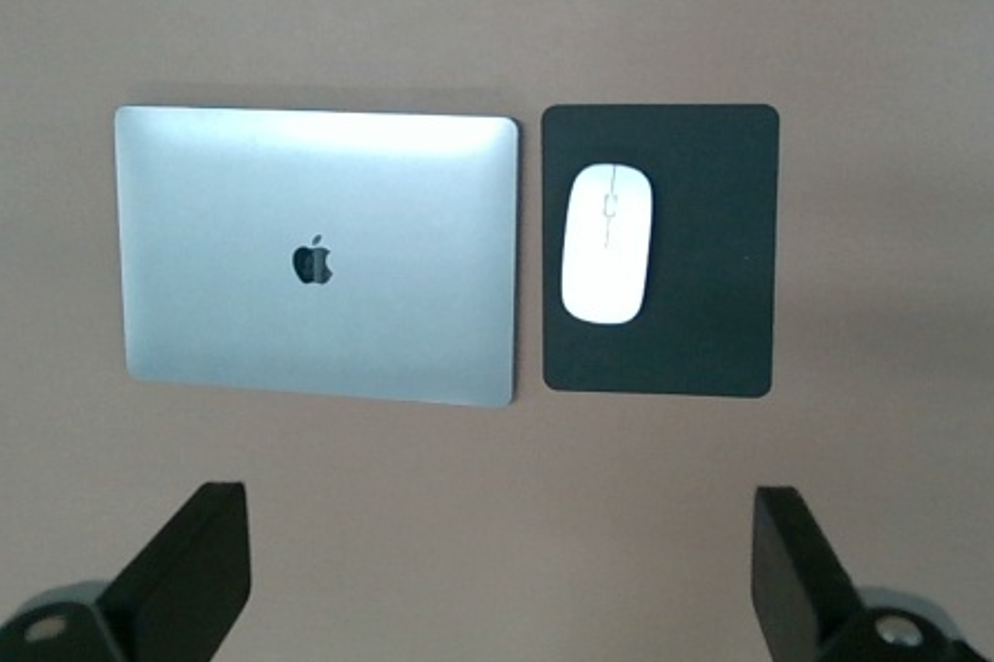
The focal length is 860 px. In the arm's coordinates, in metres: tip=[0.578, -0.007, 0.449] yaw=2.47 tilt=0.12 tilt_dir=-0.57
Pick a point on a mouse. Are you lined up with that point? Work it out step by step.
Mouse: at (605, 244)
Where the gripper would land: (613, 232)
Offset right in the image ≈ -0.006 m
Offset up in the image ≈ -0.009 m
Image right, in the arm's axes = (cos(yaw), sin(yaw)) = (cos(2.47), sin(2.47)) = (-0.783, 0.622)
Image up, in the arm's axes = (-sin(yaw), cos(yaw)) = (-0.622, -0.783)
Move = offset right * image right + offset up * image up = -0.006 * (-0.783, 0.622) + (-0.009) * (-0.622, -0.783) = (0.010, 0.003) m
Target = tip + move = (0.578, -0.007) + (0.010, 0.003) = (0.588, -0.004) m
Length of the move = sqrt(0.010^2 + 0.003^2) = 0.010 m
Lined up (within 0.02 m)? 0.010 < 0.02, so yes
